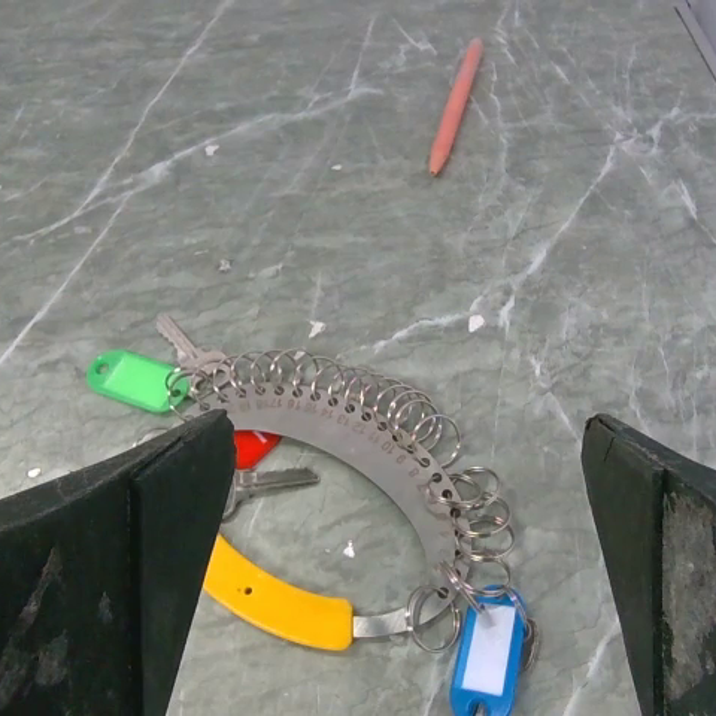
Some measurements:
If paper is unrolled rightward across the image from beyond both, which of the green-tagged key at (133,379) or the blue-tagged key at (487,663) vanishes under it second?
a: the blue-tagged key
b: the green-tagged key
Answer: a
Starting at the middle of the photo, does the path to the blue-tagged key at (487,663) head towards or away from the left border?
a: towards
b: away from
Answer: b
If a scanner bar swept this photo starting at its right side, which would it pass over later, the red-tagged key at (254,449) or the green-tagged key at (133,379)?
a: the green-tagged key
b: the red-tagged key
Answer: a
